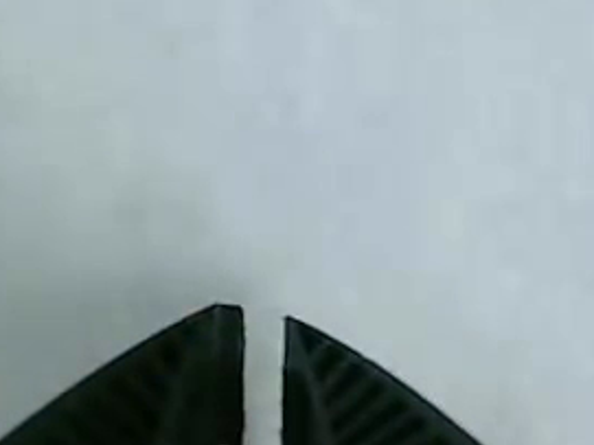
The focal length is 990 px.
From the viewpoint of this photo, the spot at (492, 250) is 0.14 m away.
In camera coordinates, the spot at (518, 264) has a depth of 0.14 m.
From the lens, the spot at (211, 196) is about 0.14 m away.
From the look of it, the spot at (400, 198) is 0.14 m from the camera.
Relative to the camera, the spot at (450, 222) sits at a depth of 0.14 m.
The range from the camera to the spot at (443, 9) is 0.14 m.
The depth of the spot at (588, 82) is 0.14 m.
